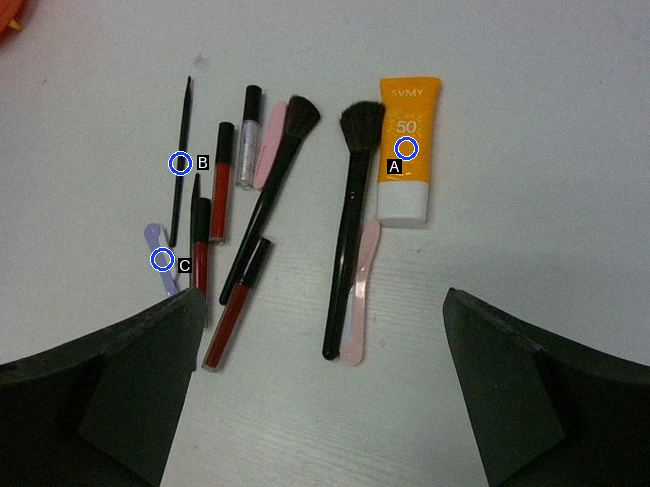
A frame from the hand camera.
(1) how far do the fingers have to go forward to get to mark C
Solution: about 11.8 cm
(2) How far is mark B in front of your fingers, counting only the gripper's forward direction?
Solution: about 19.4 cm
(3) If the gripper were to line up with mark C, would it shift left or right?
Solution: left
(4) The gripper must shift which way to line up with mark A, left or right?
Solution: right
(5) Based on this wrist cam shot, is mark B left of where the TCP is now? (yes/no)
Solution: yes
